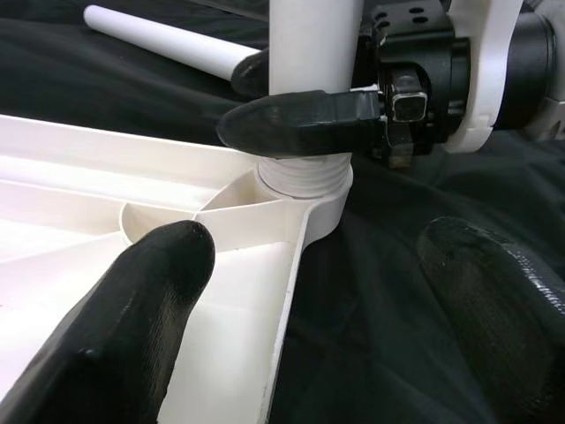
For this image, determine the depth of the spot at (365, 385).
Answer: 151 mm, roughly.
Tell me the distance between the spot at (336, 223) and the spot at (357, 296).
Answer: Looks like 45 mm.
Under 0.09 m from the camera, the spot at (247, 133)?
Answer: no
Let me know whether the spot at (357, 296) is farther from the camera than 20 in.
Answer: no
